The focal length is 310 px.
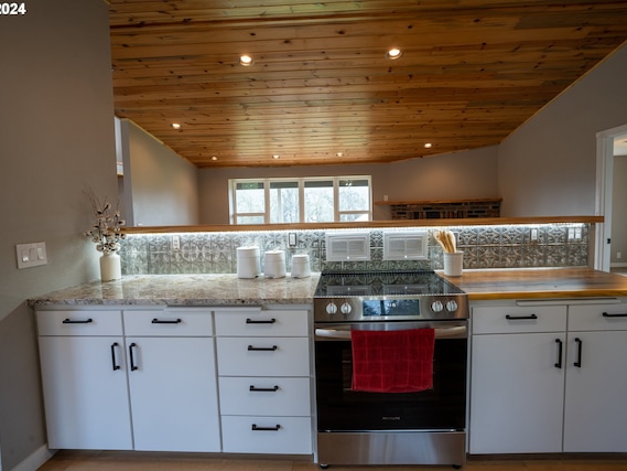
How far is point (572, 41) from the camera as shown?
294 centimetres

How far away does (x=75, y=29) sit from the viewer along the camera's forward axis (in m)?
1.97

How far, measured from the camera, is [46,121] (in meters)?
1.78

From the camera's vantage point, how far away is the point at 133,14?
2530 mm

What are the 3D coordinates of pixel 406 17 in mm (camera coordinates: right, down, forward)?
(771, -1803, 2554)

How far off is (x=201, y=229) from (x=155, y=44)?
6.50 ft

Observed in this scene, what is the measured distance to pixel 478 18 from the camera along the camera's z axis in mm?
2589

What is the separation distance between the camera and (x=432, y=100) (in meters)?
3.95

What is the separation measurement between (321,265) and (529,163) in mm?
4470

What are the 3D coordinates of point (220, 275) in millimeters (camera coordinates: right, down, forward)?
(-619, 268, 2153)

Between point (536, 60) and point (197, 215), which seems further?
point (197, 215)

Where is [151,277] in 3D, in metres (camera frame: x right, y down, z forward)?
(-1.07, 0.28, 2.15)

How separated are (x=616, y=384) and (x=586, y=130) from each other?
10.7 ft

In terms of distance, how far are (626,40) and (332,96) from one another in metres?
2.97

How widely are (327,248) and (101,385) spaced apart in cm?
143

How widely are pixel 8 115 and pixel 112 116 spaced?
0.71m

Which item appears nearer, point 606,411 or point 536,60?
point 606,411

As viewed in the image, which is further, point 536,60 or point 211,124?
point 211,124

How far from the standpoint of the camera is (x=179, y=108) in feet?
13.8

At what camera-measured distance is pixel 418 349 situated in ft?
4.74

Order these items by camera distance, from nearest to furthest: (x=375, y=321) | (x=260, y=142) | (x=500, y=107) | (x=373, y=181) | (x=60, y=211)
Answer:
(x=375, y=321) < (x=60, y=211) < (x=500, y=107) < (x=260, y=142) < (x=373, y=181)

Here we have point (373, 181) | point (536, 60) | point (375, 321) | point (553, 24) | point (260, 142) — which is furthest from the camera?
point (373, 181)

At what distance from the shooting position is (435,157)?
20.2 feet
